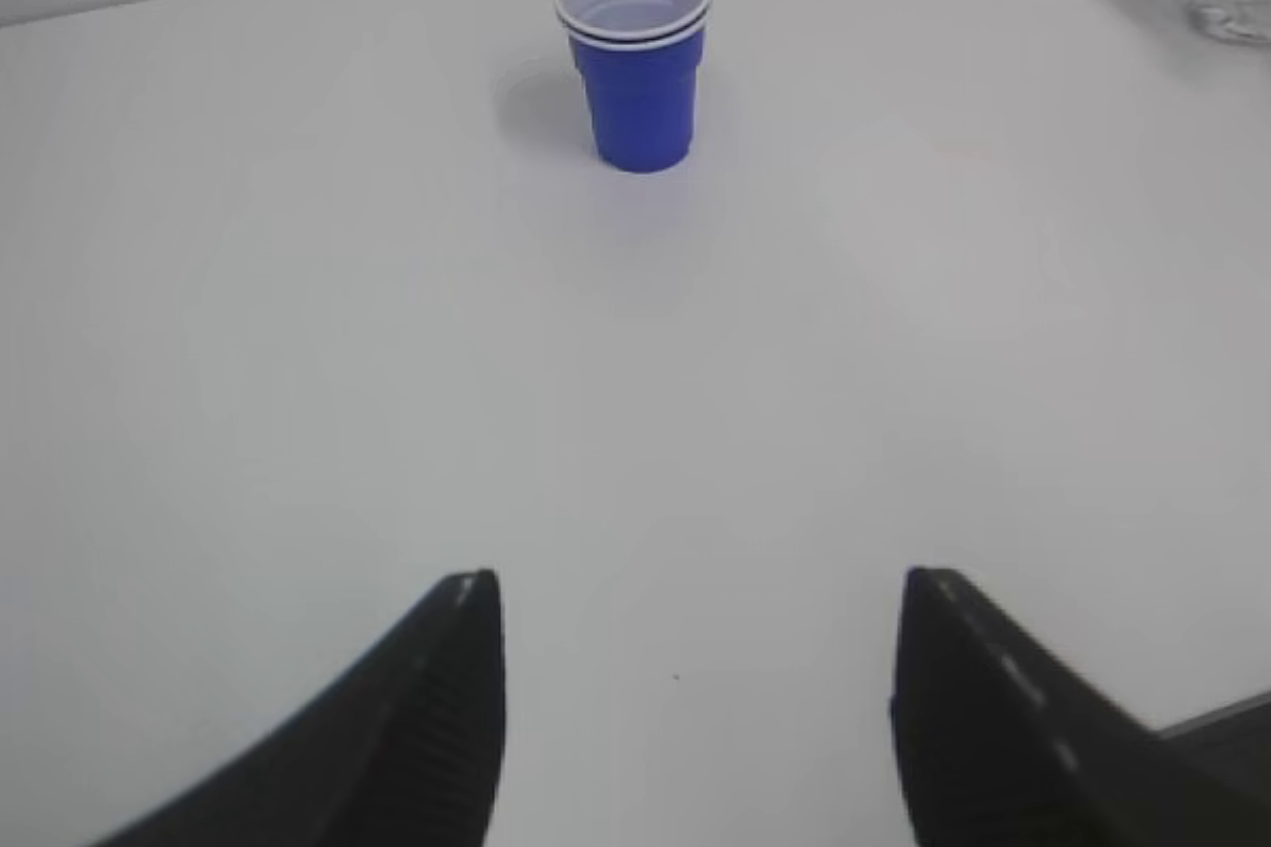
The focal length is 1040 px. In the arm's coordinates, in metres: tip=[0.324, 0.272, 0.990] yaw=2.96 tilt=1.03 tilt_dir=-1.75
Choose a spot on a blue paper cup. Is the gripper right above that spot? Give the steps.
Blue paper cup: pixel (635, 58)
Where the gripper would land: below the image
Gap right in the image ≈ -0.027 m
Gap up in the image ≈ 0.347 m
Image right, in the arm's axes = (cos(yaw), sin(yaw)) = (cos(2.96), sin(2.96)) = (-0.984, 0.181)
Image up, in the arm's axes = (-sin(yaw), cos(yaw)) = (-0.181, -0.984)
Move = gap right × image right + gap up × image up = -0.027 × (-0.984, 0.181) + 0.347 × (-0.181, -0.984) = (-0.036, -0.346) m
Target = tip + move = (0.324, 0.272) + (-0.036, -0.346) = (0.288, -0.074) m
Distance to move = √((-0.036)² + (-0.346)²) = 0.348 m
Lined up (within 0.02 m)? 0.348 ≥ 0.02, so no
